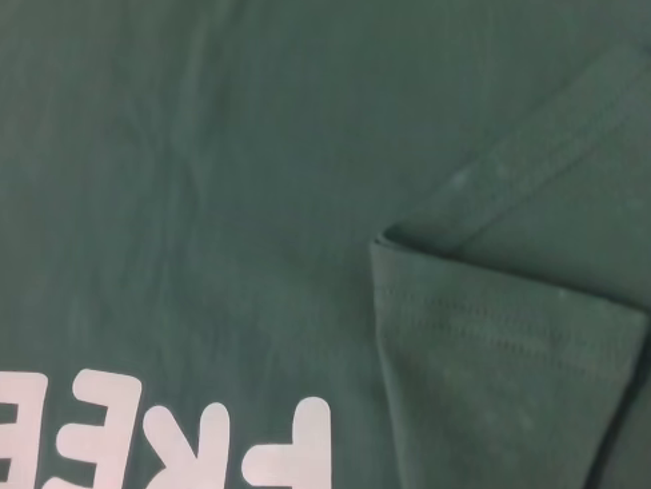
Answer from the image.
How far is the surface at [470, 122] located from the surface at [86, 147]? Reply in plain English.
Roughly 0.160 m in a straight line.

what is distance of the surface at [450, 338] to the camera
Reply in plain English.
The surface at [450, 338] sits about 0.235 m away.

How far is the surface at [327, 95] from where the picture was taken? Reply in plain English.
0.290 m or so.

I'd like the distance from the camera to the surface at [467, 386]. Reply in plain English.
Estimated at 0.229 m.

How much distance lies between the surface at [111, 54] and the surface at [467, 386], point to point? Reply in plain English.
Close to 0.213 m.

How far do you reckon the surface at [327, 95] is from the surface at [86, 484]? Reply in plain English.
Somewhere around 0.161 m.

